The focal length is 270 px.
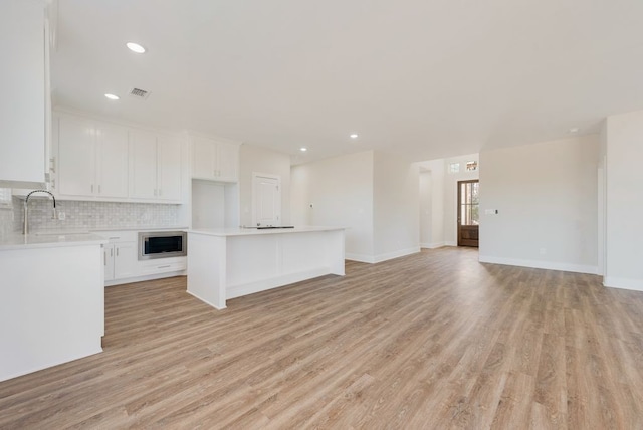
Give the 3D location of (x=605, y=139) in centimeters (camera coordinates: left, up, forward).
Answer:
(-443, 118, 423)

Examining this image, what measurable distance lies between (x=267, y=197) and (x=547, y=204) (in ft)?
19.4

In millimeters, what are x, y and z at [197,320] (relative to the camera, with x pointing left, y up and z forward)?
(1310, -1119, 2861)

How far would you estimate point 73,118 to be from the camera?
4.02 metres

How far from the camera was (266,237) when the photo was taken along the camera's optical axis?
13.1 ft

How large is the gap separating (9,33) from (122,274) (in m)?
3.44

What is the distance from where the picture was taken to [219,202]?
19.5 feet

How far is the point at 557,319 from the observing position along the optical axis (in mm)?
2906

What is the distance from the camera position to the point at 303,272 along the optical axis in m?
4.54

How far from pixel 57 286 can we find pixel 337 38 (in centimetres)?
300

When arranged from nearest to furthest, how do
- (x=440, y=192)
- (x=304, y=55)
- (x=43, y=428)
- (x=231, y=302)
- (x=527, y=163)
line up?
1. (x=43, y=428)
2. (x=304, y=55)
3. (x=231, y=302)
4. (x=527, y=163)
5. (x=440, y=192)

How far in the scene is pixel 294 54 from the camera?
102 inches

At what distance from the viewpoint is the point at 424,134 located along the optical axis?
509 cm

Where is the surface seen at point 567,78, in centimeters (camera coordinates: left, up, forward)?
(-270, 150, 298)

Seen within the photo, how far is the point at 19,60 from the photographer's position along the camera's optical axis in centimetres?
180

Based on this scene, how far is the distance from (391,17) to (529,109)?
295 cm

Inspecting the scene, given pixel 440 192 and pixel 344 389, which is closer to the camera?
pixel 344 389

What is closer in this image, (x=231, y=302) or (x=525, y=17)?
(x=525, y=17)

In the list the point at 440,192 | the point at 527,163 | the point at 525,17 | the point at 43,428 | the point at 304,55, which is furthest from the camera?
the point at 440,192

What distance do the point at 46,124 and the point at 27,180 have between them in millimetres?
412

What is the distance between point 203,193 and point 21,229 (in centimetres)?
266

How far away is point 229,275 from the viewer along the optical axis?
11.8 feet

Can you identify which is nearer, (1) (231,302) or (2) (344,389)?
(2) (344,389)
